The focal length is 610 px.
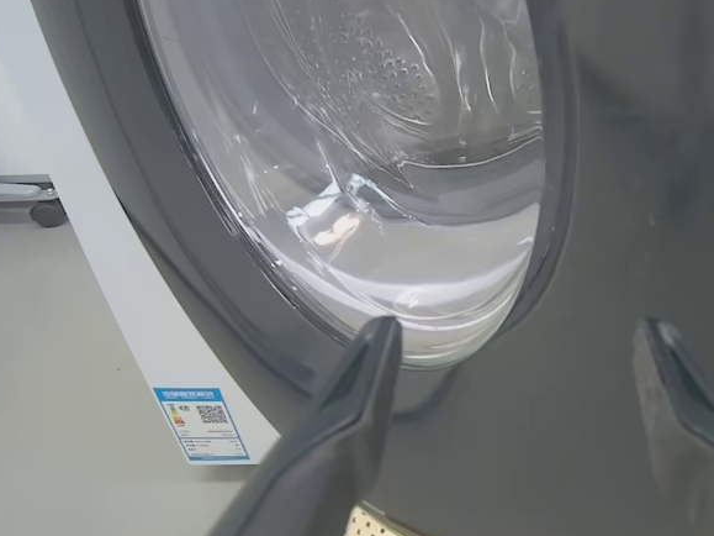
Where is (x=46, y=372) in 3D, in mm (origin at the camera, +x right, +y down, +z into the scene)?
(-394, 135, 912)

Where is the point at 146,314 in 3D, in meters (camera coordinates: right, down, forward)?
(-0.171, 0.038, 0.568)

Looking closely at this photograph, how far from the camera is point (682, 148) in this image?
10.8cm

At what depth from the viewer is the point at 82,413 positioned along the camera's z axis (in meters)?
0.829

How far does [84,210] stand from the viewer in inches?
20.14

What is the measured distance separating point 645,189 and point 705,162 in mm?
16

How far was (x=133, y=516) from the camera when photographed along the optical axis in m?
0.679

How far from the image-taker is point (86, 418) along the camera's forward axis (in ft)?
2.687

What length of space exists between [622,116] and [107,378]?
858 mm

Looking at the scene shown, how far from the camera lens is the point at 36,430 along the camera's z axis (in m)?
0.820

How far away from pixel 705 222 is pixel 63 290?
1104 mm

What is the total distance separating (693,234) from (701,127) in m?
0.022

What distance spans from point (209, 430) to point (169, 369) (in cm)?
8.1

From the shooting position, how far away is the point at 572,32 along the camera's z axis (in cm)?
12.1

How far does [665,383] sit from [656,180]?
52mm

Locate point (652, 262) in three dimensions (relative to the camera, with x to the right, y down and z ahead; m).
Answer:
(0.065, -0.001, 0.125)

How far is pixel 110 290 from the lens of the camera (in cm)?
56.0

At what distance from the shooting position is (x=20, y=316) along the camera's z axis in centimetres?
104.2
